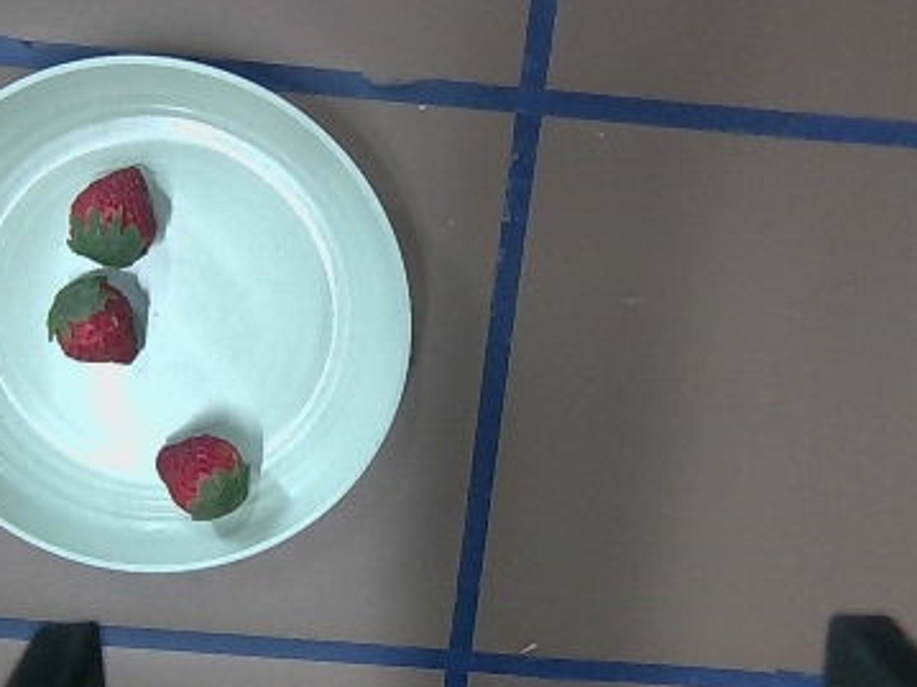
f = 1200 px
Query: The strawberry @ (205,471) — how wide is it in reality?
A. 30 mm B. 52 mm C. 89 mm D. 18 mm
Result: A. 30 mm
